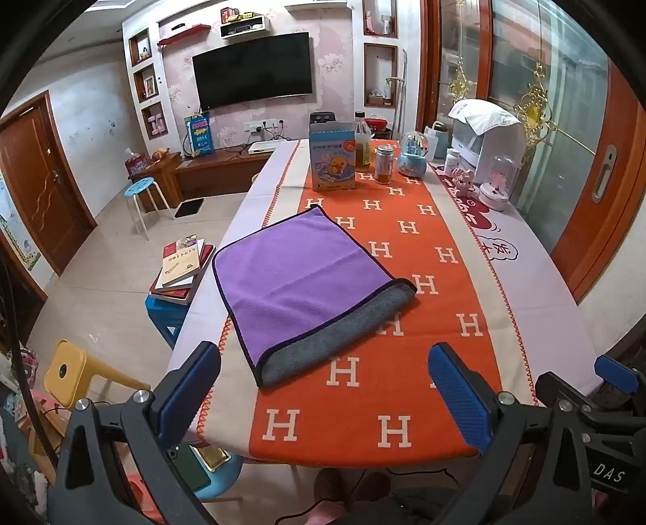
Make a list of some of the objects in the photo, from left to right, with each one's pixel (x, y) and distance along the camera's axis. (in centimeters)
blue stool: [133, 190]; 158.8 cm
blue stool: [168, 318]; 78.0 cm
book: [180, 261]; 77.3 cm
book: [184, 296]; 72.2 cm
book: [186, 282]; 72.7 cm
purple cloth: [284, 281]; 45.1 cm
blue cardboard box: [332, 144]; 58.0 cm
glass bottle: [362, 132]; 67.1 cm
silver can: [384, 154]; 63.7 cm
snow globe: [411, 161]; 69.9 cm
pink figurine: [462, 180]; 63.3 cm
snow globe: [494, 193]; 60.6 cm
pink figurine: [498, 180]; 58.6 cm

